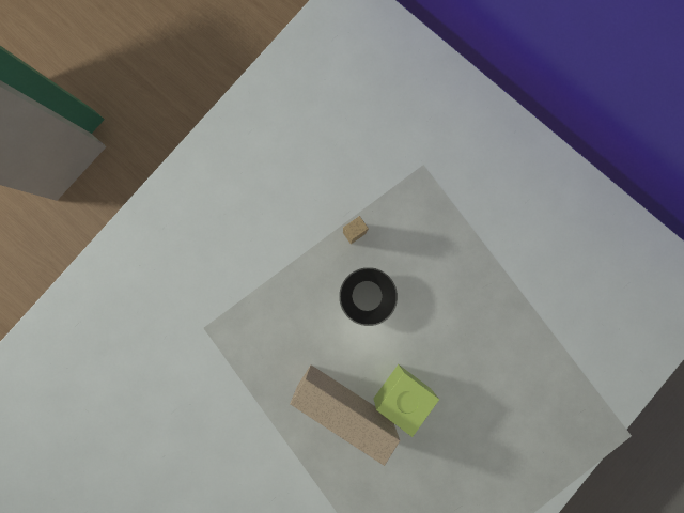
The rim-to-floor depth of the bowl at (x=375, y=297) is 3 centimeters.
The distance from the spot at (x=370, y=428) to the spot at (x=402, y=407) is 6 centimeters.
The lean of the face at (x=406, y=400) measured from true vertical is 90°.
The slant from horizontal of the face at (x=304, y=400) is 0°.
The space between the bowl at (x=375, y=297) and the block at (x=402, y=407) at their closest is 7 centimeters.
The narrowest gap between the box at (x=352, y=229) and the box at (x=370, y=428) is 19 centimeters.
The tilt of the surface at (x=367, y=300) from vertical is 90°.
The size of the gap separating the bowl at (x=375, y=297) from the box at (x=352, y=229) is 4 centimeters.
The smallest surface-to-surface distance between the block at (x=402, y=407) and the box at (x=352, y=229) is 20 centimeters.
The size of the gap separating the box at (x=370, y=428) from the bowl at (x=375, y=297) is 9 centimeters.
